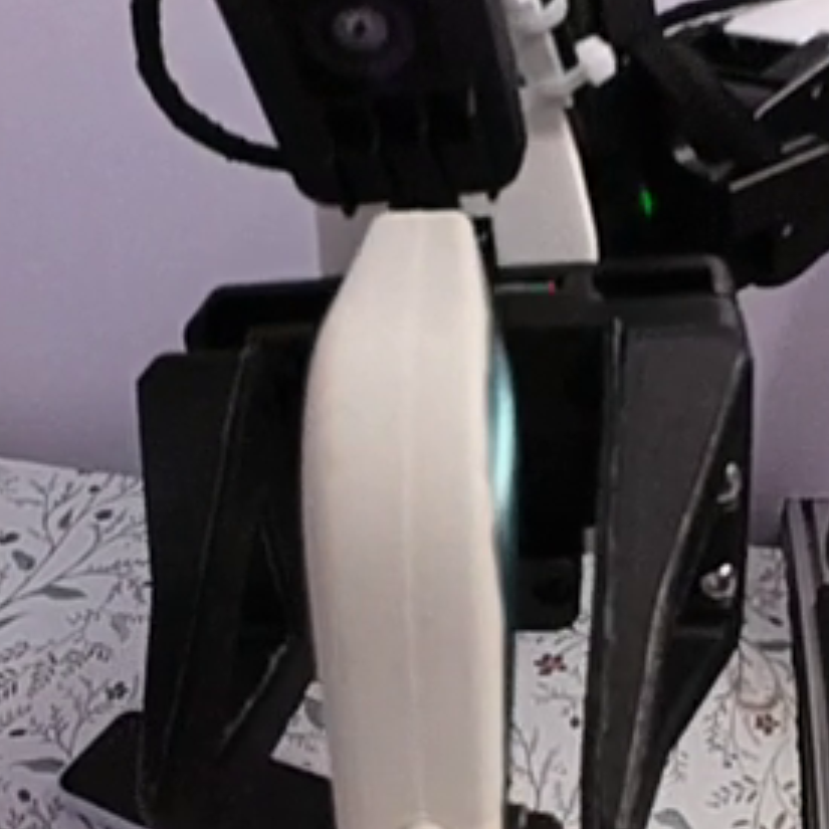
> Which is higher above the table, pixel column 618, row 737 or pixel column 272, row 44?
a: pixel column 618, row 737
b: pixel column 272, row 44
b
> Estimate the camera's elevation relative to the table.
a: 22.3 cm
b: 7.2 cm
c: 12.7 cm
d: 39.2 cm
d
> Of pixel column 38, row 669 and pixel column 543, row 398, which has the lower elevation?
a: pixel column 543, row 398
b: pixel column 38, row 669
b
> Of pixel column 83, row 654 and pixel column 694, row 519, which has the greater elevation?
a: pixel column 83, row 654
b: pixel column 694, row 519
b
